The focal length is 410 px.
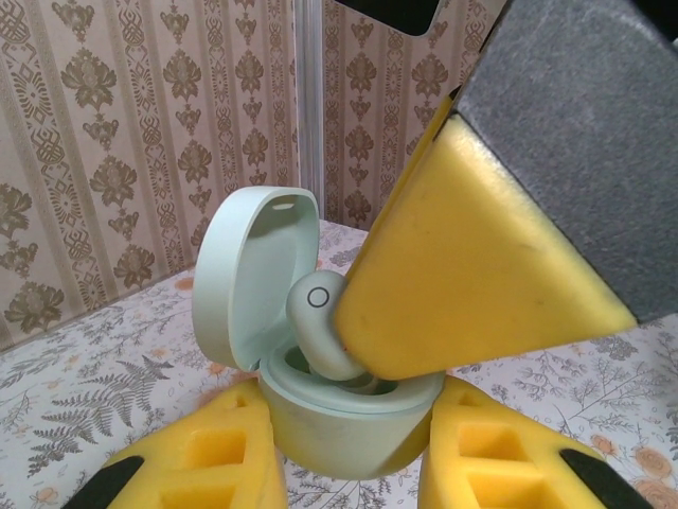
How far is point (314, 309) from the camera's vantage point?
7.7cm

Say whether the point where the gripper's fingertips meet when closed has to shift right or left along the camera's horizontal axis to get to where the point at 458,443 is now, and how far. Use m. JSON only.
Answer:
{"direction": "right", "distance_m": 0.017}

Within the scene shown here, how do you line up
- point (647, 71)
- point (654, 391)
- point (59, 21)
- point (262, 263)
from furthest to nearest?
1. point (59, 21)
2. point (654, 391)
3. point (262, 263)
4. point (647, 71)

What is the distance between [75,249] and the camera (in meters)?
0.566

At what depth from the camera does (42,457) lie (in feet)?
1.197

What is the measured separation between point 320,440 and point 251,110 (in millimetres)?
779

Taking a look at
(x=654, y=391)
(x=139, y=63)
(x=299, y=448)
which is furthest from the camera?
(x=139, y=63)

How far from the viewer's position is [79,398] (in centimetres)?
42.8

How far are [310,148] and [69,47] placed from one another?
1.573ft

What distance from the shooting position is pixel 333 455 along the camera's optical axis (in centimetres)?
7.2

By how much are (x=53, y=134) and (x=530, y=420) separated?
0.618 metres

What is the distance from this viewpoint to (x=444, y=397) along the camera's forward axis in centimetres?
8.0

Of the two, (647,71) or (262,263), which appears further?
(262,263)

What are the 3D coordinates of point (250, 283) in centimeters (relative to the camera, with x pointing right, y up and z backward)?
(-2.1, -0.7, -9.5)

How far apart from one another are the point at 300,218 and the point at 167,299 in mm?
553

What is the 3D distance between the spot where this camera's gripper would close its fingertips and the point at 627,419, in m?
0.444

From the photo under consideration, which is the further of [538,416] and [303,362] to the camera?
[538,416]

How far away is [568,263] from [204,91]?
28.55 inches

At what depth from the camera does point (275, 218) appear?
0.101 meters

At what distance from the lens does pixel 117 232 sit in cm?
61.1

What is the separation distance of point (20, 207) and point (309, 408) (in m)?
0.585

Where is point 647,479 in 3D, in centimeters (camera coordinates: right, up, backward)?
(26.2, -19.3, -35.2)

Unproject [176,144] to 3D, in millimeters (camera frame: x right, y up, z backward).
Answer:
(-265, 176, -656)

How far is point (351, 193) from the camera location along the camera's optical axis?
0.911 m

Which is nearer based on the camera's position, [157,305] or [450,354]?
[450,354]

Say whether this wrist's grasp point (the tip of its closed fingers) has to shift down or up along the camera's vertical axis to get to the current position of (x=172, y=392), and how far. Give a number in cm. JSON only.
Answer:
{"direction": "down", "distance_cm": 11.2}

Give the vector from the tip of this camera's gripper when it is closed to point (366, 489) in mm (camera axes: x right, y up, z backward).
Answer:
(18, -162, -250)
